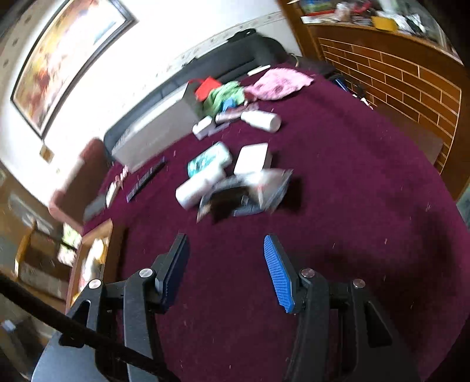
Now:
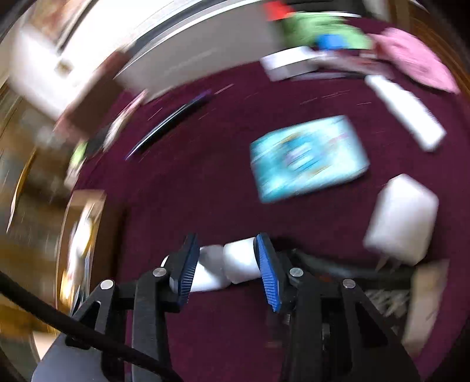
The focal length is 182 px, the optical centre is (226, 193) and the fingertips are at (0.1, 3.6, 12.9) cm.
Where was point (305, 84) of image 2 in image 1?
[215, 134]
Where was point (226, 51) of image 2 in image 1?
[173, 130]
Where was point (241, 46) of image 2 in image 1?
[181, 125]
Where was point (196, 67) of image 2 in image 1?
[157, 145]
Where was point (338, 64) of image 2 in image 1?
[230, 116]
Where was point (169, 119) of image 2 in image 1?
[146, 177]
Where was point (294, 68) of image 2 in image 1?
[208, 128]
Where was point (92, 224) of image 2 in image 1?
[104, 243]
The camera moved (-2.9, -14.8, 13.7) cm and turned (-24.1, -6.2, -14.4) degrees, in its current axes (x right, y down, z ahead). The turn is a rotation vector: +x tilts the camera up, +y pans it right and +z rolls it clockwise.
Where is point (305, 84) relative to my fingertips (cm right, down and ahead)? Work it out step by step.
Match in image 1: (215, 134)
Lens distortion: too large to triangulate
Depth by eye ≈ 16.3 cm
Right of the camera ≈ 8.9 cm
Down from the camera ≈ -12.3 cm
From the fingertips = (right, down, depth) − fingertips = (8.9, -12.3, 16.3) − (0.1, 3.6, 12.9) = (8.8, -15.9, 3.4) cm
If I closed now, would that point be between the fingertips? no
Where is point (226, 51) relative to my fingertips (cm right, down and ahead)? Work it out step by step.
Match in image 1: (173, 130)
Lens distortion: too large to triangulate
Depth by eye ≈ 20.2 cm
Right of the camera ≈ 0.1 cm
Down from the camera ≈ -20.3 cm
From the fingertips = (right, down, depth) − fingertips = (0.1, -20.3, 20.2) − (0.1, 3.6, 12.9) = (0.0, -23.9, 7.3) cm
If I closed now, would that point be between the fingertips? no
